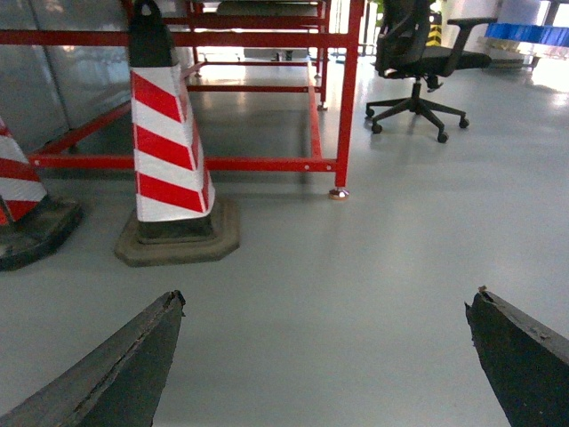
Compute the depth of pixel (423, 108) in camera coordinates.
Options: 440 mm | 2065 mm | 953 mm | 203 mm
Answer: 2065 mm
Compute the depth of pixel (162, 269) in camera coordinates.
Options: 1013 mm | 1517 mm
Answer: 1013 mm
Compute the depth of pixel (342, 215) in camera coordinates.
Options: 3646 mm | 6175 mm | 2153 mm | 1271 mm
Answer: 1271 mm
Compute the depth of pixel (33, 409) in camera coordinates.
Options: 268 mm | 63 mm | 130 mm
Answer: 63 mm
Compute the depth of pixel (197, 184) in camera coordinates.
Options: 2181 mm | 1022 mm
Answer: 1022 mm
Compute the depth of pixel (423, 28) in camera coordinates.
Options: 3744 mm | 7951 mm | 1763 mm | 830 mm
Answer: 1763 mm
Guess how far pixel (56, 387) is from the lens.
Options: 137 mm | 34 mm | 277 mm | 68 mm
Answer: 68 mm
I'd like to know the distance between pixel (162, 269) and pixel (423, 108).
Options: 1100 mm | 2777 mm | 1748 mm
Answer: 1748 mm
